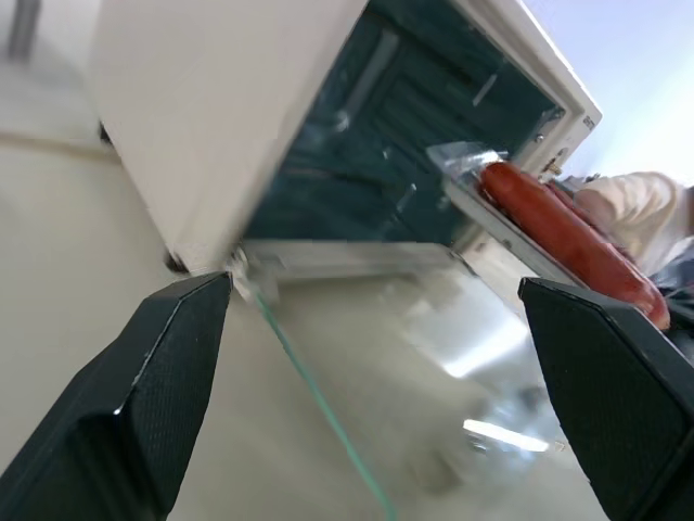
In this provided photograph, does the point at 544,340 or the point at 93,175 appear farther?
the point at 93,175

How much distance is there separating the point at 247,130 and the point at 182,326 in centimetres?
13.5

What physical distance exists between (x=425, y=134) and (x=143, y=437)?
0.441 metres

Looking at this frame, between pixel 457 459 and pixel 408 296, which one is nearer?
pixel 457 459

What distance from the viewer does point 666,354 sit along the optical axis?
0.066 meters

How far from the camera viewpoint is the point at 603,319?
0.074 meters

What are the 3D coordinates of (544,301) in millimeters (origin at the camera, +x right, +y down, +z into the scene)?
(44, 9, 94)

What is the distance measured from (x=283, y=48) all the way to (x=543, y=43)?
168mm

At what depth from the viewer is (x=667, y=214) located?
3.439 ft

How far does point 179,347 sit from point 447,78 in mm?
421

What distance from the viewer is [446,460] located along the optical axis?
0.239 m

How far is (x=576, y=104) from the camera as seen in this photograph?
0.336 meters

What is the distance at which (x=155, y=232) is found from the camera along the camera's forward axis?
0.246m

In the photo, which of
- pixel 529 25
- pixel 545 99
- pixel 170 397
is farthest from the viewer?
pixel 545 99

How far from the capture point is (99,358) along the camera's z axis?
2.58 inches

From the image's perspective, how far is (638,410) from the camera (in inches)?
2.52

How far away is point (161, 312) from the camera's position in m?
0.073

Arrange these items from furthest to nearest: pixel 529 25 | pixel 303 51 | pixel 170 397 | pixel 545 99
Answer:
1. pixel 545 99
2. pixel 529 25
3. pixel 303 51
4. pixel 170 397

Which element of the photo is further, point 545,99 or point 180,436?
point 545,99

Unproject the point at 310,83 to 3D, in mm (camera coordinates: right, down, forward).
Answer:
(-14, -71, 167)

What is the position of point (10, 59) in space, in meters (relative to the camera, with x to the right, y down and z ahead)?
(-0.224, -0.135, 0.280)

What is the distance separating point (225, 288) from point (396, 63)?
15.46 inches
